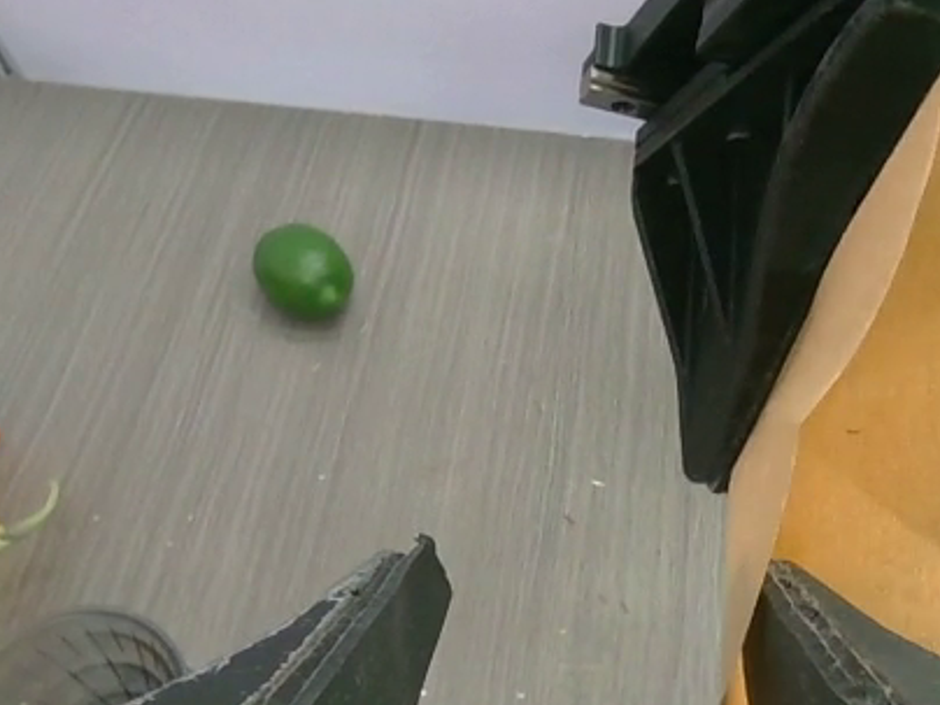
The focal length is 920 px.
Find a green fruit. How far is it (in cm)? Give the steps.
Position in the image: (303, 268)
Endpoints: (254, 272), (352, 272)
Apparent size = 352 - 254 = 98 px
Physical size ≈ 7.1 cm
Depth = focal length · physical size / apparent size = 920 · 7.1 / 98 = 66.7 cm
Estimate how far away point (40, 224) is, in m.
0.748
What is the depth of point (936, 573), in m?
0.136
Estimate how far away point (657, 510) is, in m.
0.640
